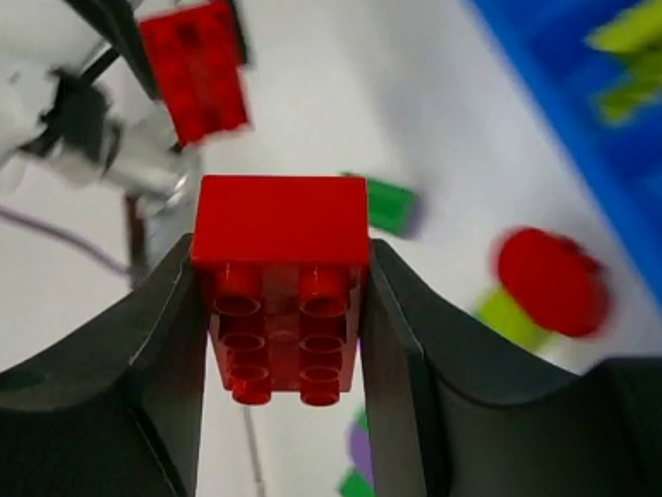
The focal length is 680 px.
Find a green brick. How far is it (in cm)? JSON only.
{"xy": [499, 312], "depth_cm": 36.1}
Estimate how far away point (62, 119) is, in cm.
57.9
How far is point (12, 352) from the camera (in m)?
0.828
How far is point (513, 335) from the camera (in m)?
0.353
